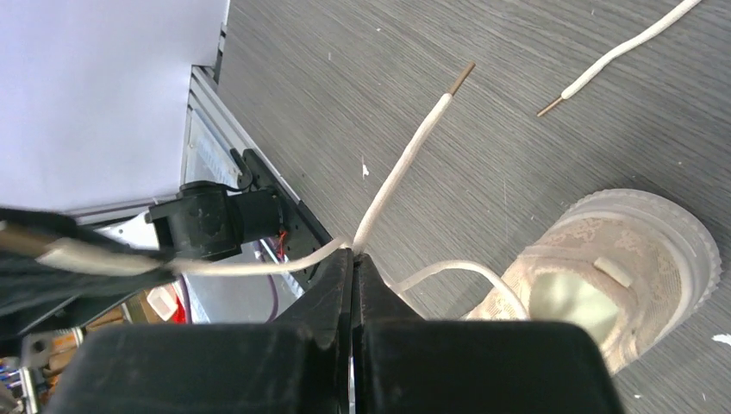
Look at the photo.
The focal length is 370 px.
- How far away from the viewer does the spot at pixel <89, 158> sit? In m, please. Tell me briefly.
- Somewhere near 0.618 meters.
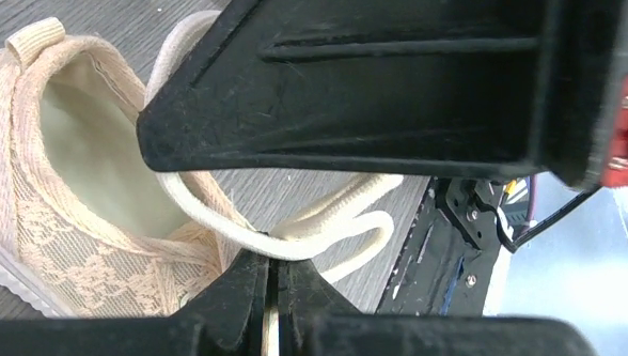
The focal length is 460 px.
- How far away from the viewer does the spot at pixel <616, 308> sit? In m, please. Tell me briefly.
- Somewhere near 0.619 meters.
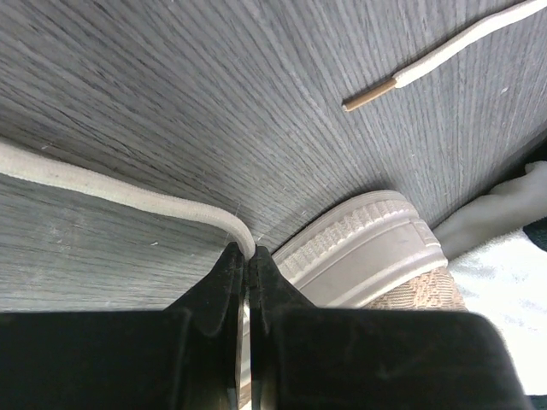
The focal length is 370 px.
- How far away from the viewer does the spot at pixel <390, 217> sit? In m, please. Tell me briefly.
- Somewhere near 0.173 meters.
